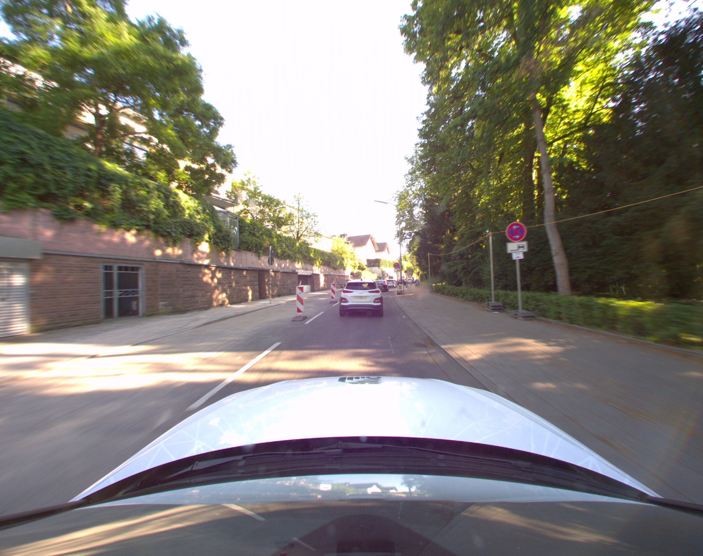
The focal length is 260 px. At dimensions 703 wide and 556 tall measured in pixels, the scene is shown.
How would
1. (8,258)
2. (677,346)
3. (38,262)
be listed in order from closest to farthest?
(677,346) → (8,258) → (38,262)

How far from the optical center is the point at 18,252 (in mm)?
7086

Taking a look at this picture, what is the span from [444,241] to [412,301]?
710cm

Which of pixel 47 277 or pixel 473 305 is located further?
pixel 473 305

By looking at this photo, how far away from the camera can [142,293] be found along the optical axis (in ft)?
35.4

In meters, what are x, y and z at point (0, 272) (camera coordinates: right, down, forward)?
(-9.40, -0.11, 6.96)

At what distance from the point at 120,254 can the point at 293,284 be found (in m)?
17.0

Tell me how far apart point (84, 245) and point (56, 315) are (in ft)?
7.68

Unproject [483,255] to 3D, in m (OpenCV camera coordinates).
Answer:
(7.98, -1.28, 16.55)

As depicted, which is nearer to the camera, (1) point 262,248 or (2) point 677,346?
(2) point 677,346

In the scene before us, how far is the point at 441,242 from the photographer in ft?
81.6

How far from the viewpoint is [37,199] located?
26.0 ft

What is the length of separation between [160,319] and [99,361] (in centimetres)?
563

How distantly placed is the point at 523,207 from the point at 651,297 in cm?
661

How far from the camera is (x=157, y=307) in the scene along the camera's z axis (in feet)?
37.1

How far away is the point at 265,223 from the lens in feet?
84.7

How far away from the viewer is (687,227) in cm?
688

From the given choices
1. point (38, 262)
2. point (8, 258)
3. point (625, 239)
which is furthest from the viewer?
point (625, 239)

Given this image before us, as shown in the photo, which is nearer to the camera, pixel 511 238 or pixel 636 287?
pixel 511 238

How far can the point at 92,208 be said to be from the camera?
29.8 feet

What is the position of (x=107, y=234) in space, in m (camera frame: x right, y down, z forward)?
(-9.04, -1.48, 9.54)

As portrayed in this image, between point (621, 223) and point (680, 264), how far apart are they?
3217 mm

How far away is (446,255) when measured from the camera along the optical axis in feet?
68.8
